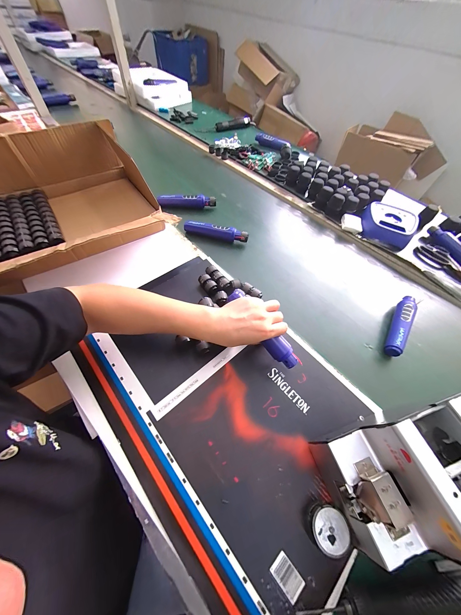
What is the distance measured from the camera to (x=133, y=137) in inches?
46.42

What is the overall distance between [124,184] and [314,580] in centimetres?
96.2

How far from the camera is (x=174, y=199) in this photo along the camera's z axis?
685mm

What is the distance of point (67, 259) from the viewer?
52.3cm

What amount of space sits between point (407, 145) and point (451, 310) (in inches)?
57.32

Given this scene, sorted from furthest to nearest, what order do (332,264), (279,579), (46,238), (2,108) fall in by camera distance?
1. (2,108)
2. (332,264)
3. (46,238)
4. (279,579)

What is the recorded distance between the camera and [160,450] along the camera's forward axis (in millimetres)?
333

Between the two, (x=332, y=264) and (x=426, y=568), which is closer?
(x=426, y=568)

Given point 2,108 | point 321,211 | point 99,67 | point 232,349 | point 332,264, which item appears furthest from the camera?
point 99,67

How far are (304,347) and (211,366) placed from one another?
19.8cm

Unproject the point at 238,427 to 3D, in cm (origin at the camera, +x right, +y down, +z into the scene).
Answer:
(1.3, 20.2, 35.7)

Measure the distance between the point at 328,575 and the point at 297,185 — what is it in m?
0.952

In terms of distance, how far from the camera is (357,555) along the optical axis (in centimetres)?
28.1

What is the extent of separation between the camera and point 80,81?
5.185 feet

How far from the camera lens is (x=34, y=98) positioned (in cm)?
127.6

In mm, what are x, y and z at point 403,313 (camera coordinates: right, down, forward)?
(394, 14, 481)

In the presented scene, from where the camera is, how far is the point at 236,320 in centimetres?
34.9

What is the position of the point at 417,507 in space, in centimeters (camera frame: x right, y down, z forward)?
(21.6, 23.1, 24.4)

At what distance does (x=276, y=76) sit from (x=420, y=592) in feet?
8.823

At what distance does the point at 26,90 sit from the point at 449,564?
7.941 ft

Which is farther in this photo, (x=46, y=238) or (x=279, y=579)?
(x=46, y=238)

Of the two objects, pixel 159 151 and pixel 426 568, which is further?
pixel 159 151

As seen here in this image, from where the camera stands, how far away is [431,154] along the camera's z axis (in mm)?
1460
